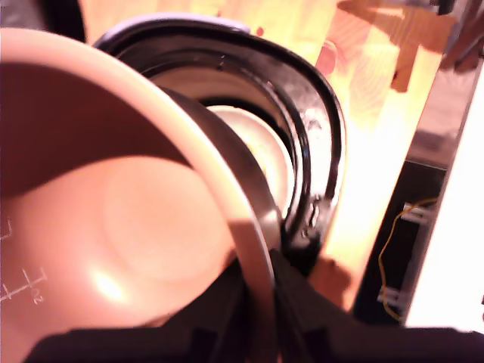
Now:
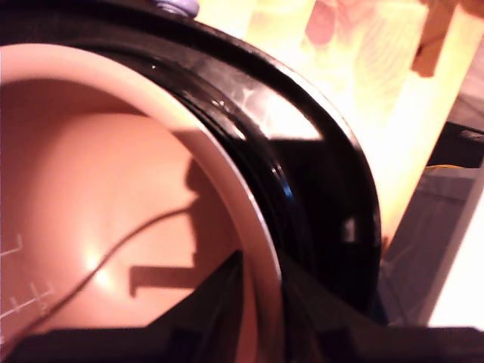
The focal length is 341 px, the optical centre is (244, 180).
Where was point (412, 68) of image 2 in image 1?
[391, 87]
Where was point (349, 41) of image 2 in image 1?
[346, 71]
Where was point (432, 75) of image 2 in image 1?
[405, 90]
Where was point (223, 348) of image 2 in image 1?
on the gripper
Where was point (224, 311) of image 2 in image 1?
on the gripper
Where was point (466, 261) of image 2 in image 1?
[443, 224]
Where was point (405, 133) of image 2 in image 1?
[389, 131]
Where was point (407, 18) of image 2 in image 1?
[385, 55]
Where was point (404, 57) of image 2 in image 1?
[384, 80]
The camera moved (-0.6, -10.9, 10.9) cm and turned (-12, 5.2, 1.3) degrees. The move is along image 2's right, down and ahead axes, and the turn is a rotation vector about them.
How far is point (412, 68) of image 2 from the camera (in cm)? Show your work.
In image 1: (391, 87)
Lens distortion: small
With the camera's turn undone = (391, 87) rotated by (12, -5.2, -1.3) degrees = (363, 6)
Parallax in y = 6 - 68 = -62 px
Pixels from centre = 6 - 180 = -174 px
Depth = (focal length · move down - pixels from centre · move ahead) / parallax = (341 · (-10.9) - (-174) · 10.9) / (-62) = (-3716.9 - (-1896.6)) / (-62) = -1820.3 / (-62) = 29.4 cm
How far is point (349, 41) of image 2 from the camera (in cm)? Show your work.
In image 1: (346, 71)
Lens distortion: small
With the camera's turn undone = (346, 71) rotated by (12, -5.2, -1.3) degrees = (318, -13)
Parallax in y = -13 - 41 = -54 px
Pixels from centre = -13 - 180 = -193 px
Depth = (focal length · move down - pixels from centre · move ahead) / parallax = (341 · (-10.9) - (-193) · 10.9) / (-54) = (-3716.9 - (-2103.7)) / (-54) = -1613.2 / (-54) = 29.9 cm
